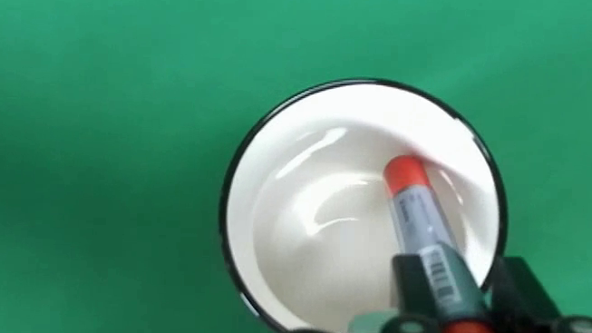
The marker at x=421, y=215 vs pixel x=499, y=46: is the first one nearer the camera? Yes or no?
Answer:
Yes
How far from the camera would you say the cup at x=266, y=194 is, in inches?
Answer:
Depth: 9.4 inches.
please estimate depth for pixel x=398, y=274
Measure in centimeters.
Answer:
The camera is 15.5 centimeters from pixel x=398, y=274.
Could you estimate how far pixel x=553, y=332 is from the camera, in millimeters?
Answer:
About 122 millimeters.
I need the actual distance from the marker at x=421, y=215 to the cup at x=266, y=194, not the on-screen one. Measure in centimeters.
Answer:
Estimated: 6.4 centimeters.
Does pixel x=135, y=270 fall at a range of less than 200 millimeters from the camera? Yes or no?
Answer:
No
